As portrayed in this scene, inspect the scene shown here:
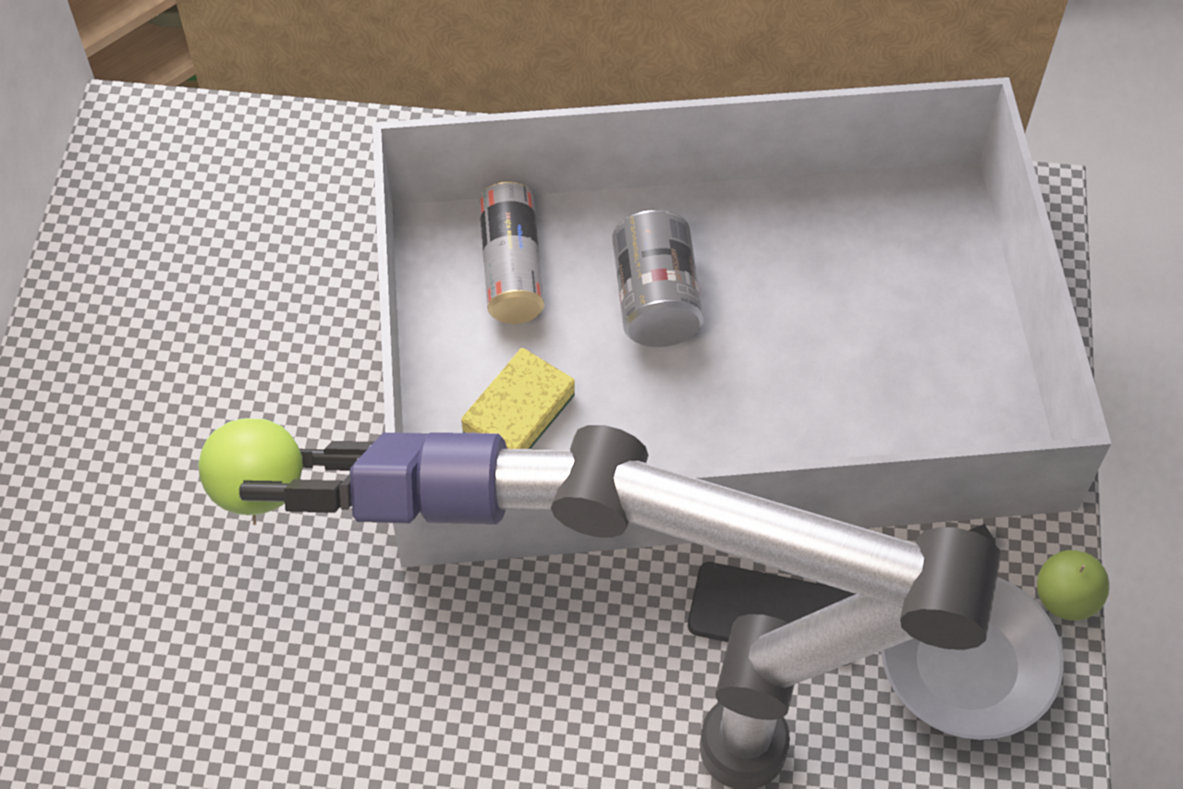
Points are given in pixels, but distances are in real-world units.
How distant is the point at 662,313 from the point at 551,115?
0.217 metres

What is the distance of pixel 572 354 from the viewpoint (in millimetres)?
1695

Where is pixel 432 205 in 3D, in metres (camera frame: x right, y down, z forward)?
(-0.155, -0.185, 1.784)

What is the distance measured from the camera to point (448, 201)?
5.861 feet

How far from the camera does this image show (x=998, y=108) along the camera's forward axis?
1.735 m

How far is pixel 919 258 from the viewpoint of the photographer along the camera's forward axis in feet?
5.753

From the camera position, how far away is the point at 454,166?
1.742 meters

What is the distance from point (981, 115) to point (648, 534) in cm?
53.8

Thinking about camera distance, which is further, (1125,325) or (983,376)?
(1125,325)

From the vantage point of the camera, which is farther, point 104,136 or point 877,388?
point 104,136

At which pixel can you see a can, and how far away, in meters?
(657, 278), 1.650 meters

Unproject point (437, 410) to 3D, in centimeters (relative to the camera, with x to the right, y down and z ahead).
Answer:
(-14.1, 1.5, 166.3)

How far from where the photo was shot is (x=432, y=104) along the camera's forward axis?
91.47 inches

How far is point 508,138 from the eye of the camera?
5.622 ft

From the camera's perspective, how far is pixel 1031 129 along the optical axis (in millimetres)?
2759

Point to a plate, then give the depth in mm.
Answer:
[985, 674], 1530 mm

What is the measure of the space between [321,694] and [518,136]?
55.2 cm

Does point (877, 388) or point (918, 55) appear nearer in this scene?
point (877, 388)

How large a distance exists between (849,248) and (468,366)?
15.30 inches
